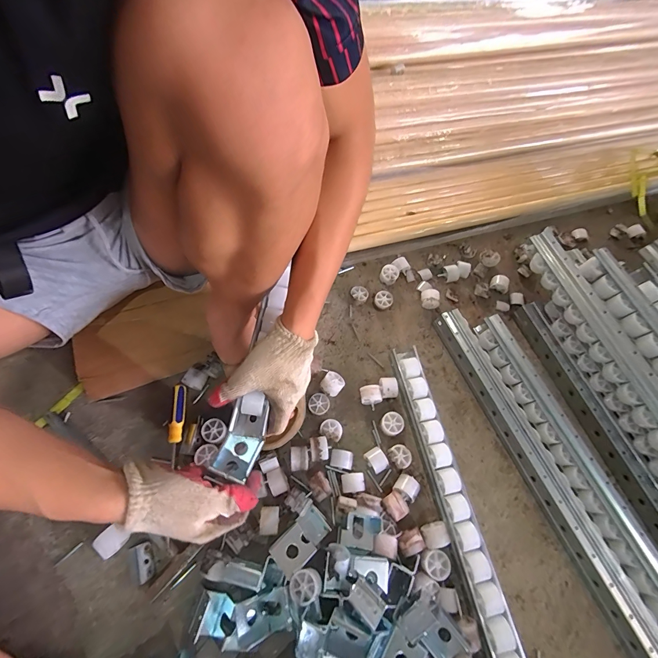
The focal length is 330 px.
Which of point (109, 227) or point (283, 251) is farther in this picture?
point (109, 227)

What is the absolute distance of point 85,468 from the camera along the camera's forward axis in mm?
298

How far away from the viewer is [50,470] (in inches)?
11.11

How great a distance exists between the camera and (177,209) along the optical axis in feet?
0.895

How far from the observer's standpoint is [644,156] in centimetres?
89.2

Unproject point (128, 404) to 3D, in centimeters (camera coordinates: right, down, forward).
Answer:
(-31.9, 12.0, 52.2)

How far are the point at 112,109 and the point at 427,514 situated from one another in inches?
23.07

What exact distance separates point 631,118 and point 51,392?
1523 millimetres

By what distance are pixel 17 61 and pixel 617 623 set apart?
0.817 metres

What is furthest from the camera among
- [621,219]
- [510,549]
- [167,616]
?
[621,219]

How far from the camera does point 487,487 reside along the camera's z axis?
0.522m

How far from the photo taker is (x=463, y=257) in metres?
0.725

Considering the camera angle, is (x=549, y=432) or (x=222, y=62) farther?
(x=549, y=432)

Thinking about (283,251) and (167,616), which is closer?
(283,251)

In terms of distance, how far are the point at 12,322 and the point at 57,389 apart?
5.52 inches

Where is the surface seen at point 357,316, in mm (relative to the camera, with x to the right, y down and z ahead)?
(55, -24, 638)

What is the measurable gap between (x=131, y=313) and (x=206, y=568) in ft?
1.319

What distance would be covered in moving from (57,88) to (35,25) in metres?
0.032

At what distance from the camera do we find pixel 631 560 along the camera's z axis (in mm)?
467

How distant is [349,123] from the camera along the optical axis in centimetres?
31.3

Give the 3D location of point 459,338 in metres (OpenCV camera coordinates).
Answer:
(0.235, 0.017, 0.588)

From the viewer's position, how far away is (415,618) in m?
0.405

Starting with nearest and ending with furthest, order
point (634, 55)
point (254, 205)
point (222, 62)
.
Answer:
point (222, 62) → point (254, 205) → point (634, 55)
